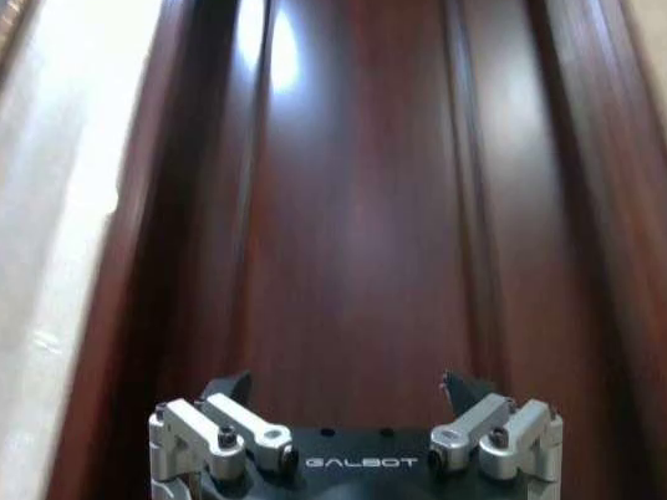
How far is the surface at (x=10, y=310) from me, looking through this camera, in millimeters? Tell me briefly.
The range from the camera to the surface at (x=10, y=310) is 791 millimeters.
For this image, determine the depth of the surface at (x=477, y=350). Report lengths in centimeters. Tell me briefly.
The surface at (x=477, y=350) has a depth from the camera of 55.6 centimeters.
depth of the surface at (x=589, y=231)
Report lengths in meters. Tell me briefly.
The camera sees the surface at (x=589, y=231) at a depth of 0.484 meters.
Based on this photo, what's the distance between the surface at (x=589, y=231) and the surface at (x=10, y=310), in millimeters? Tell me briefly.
Measured point to point, the surface at (x=589, y=231) and the surface at (x=10, y=310) are 1009 millimeters apart.
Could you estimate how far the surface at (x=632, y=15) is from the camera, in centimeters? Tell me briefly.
The surface at (x=632, y=15) is at a depth of 54.8 centimeters.
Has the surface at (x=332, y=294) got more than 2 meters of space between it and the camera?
no
